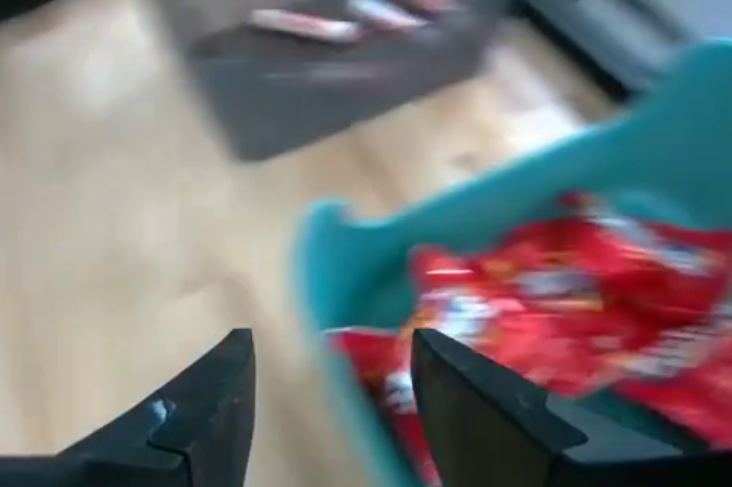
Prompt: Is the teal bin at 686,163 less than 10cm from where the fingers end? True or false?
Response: False

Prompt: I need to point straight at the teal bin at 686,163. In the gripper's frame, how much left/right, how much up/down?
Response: 16.2cm right; 2.3cm up

